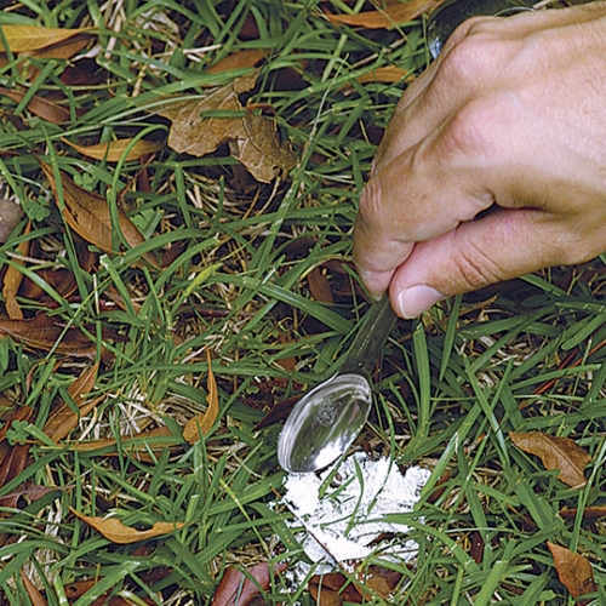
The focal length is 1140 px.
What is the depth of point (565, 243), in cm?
38.8
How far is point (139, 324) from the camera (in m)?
0.473
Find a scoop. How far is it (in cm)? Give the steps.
Location: (336, 400)
Edge pixels: (293, 472), (390, 306)
Size in pixels = sqrt((390 - 293)^2 + (472 - 306)^2) = 192 px
Real size ≈ 7.7 cm
Distance from the camera = focal length * real size / size in pixels = 1140 * 7.7 / 192 = 45.7 cm
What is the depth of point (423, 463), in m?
0.469
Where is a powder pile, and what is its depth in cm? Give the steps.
Location: (354, 508)
Edge pixels: (291, 522), (418, 496)
Size in pixels = sqrt((418 - 291)^2 + (522 - 496)^2) = 130 px
Real size ≈ 5.2 cm
Distance from the camera = focal length * real size / size in pixels = 1140 * 5.2 / 130 = 45.6 cm
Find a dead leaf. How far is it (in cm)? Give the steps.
Location: (229, 129)
Edge pixels: (169, 104), (296, 160)
Size in pixels = sqrt((296 - 169)^2 + (160 - 104)^2) = 139 px
Real size ≈ 6.2 cm
Distance from the camera = focal length * real size / size in pixels = 1140 * 6.2 / 139 = 50.8 cm
